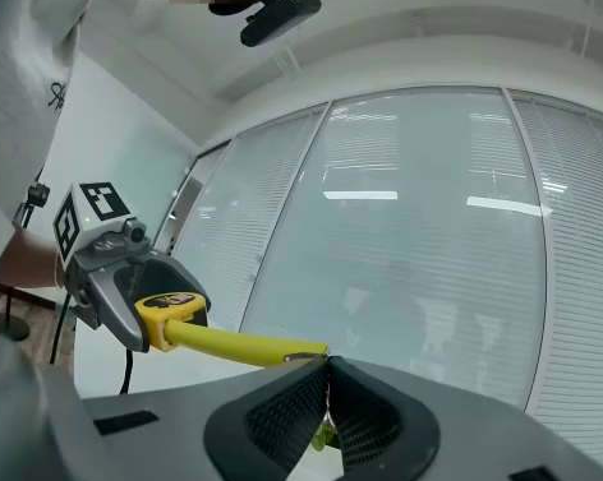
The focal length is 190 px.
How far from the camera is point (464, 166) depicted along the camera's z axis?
566mm

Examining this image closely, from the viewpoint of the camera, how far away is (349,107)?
1082 mm

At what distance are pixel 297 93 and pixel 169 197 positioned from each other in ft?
5.97

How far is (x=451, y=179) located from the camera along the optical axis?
0.58 meters

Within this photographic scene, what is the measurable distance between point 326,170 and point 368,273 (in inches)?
22.18

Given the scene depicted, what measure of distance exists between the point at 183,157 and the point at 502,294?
9.948 feet

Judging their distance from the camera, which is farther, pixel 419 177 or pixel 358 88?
pixel 358 88

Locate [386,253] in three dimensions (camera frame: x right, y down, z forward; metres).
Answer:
(0.284, 0.040, 0.607)

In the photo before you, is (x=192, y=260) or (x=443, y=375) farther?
(x=192, y=260)

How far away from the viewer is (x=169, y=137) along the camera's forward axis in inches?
81.93

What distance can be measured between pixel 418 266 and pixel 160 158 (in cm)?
276.1

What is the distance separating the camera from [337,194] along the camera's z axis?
82.3 cm

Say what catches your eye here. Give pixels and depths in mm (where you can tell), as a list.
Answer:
- tape [239, 346]
- case [171, 308]: 156 mm

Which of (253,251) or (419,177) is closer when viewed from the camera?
(419,177)

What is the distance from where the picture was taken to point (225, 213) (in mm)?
1262

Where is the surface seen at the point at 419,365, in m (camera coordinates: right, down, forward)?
(0.326, 0.351, 0.415)

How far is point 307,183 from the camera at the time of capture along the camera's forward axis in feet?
3.14

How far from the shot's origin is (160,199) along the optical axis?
2098 mm
